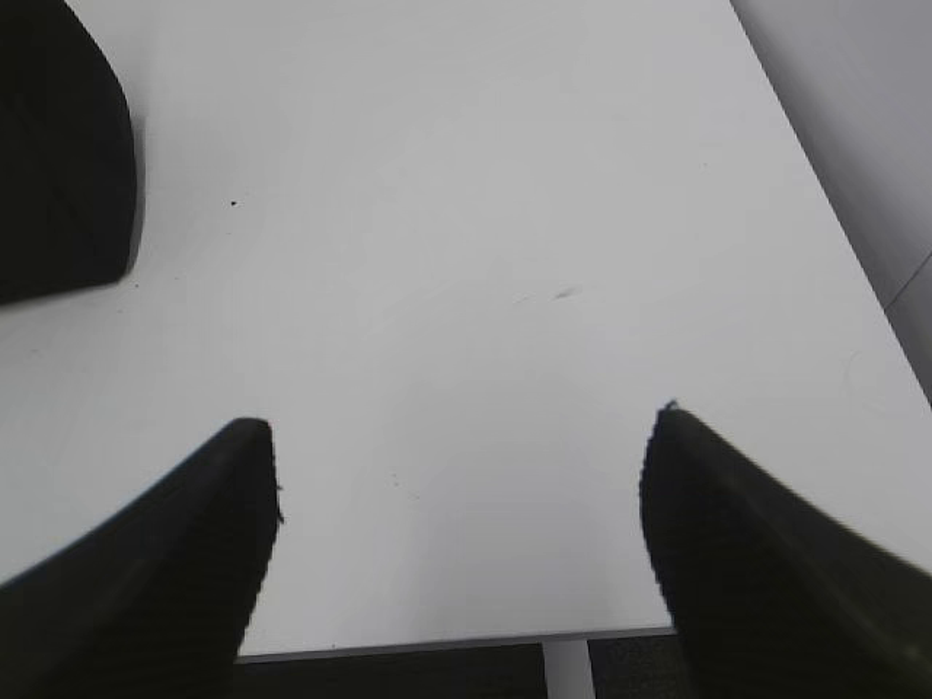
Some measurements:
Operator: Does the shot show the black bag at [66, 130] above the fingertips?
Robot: Yes.
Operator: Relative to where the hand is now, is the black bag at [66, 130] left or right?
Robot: Left.
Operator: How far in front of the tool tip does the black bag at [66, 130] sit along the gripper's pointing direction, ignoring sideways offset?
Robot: ~268 mm.
